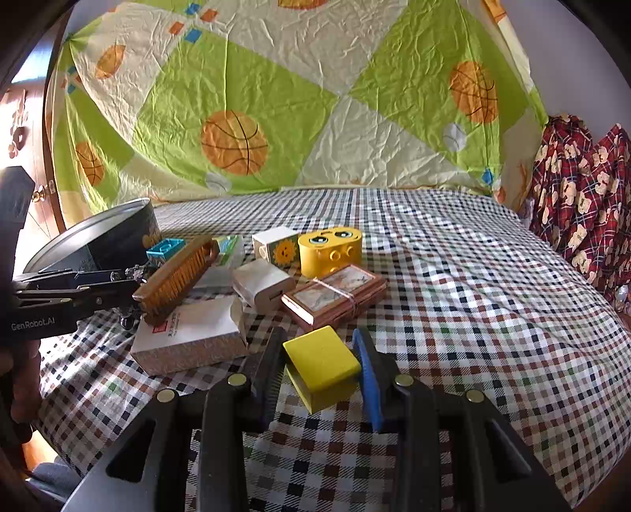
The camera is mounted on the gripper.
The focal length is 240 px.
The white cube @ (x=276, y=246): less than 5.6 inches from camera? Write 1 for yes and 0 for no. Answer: 0
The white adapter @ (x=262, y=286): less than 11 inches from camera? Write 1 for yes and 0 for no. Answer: 1
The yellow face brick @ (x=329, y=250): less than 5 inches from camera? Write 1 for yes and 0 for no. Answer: 0
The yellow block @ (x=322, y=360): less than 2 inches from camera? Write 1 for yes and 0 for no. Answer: 0
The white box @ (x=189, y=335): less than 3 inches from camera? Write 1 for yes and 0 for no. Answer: 0
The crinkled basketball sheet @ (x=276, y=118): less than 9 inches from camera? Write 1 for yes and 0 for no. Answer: 0
